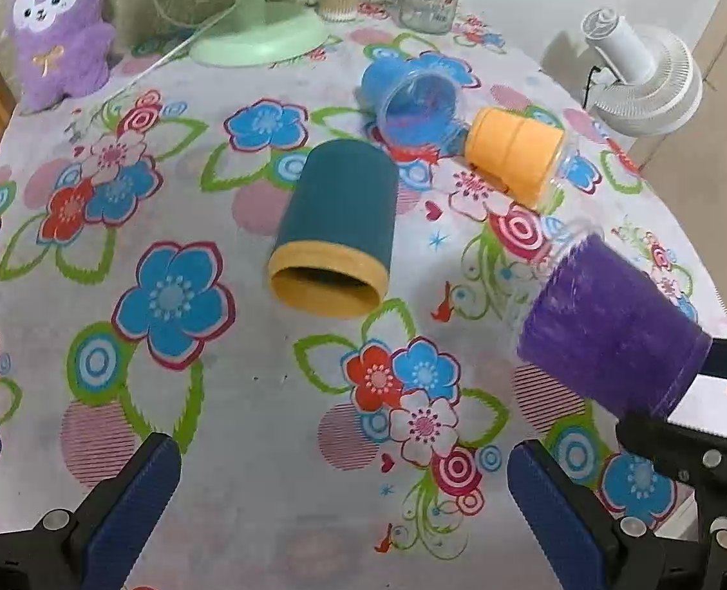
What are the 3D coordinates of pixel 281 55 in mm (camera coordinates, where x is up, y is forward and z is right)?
(273, 381, -88)

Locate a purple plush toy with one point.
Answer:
(58, 20)

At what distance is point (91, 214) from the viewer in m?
0.265

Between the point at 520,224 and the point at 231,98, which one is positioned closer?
the point at 520,224

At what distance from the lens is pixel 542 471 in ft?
0.292

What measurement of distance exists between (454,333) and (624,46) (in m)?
0.710

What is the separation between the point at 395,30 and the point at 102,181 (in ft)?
1.339

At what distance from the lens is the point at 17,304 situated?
0.221 m

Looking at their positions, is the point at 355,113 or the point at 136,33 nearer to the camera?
the point at 355,113

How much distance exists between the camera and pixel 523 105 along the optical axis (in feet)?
1.270

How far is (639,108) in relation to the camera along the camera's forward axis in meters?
0.575

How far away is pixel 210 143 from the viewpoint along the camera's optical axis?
1.013 feet

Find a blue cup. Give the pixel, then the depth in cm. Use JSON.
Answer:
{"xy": [411, 97], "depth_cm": 32.2}

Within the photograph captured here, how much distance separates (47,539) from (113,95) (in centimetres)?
46.0

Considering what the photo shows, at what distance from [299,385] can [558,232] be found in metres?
0.238

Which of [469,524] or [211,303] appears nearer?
[469,524]

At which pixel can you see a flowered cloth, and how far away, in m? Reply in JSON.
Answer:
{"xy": [234, 389], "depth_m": 0.215}

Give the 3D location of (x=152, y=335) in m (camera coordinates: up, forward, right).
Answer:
(-0.024, 0.224, -0.134)

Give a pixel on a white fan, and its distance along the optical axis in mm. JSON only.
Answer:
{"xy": [636, 74], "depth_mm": 556}

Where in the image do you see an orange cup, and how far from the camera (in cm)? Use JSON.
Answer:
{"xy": [514, 154], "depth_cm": 27.0}

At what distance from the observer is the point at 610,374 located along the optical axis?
127 mm

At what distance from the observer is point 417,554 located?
0.181m
